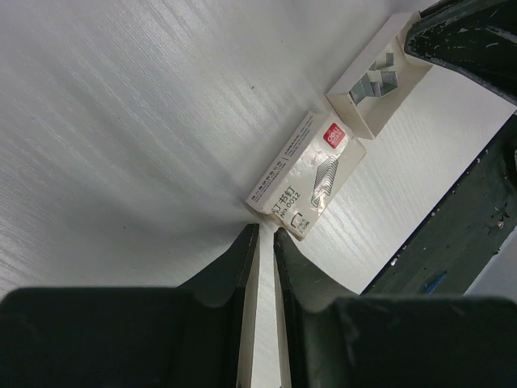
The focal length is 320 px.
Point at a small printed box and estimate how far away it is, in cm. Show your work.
Position in the image: (321, 153)
Endpoints: (275, 218), (343, 124)
Apparent span = sqrt((343 - 275)^2 + (218 - 124)^2) = 116 px
Real span: about 5.0 cm
Depth = focal length * real span / apparent span = 320 * 5.0 / 116 = 13.8 cm
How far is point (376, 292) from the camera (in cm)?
22.2
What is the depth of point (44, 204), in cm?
10.5
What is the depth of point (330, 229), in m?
0.18
